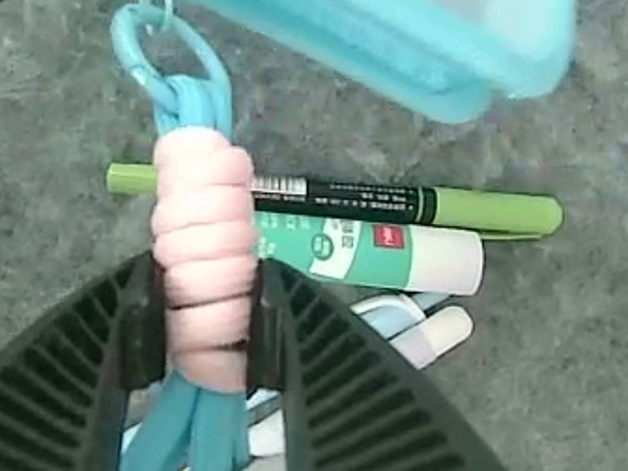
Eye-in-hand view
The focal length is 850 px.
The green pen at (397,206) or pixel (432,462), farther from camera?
The green pen at (397,206).
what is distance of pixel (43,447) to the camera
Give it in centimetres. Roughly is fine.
9 cm.
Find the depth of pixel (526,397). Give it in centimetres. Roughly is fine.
29 cm.
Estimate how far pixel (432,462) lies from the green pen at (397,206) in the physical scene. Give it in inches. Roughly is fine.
7 in.
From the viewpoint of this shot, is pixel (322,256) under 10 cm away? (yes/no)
No.
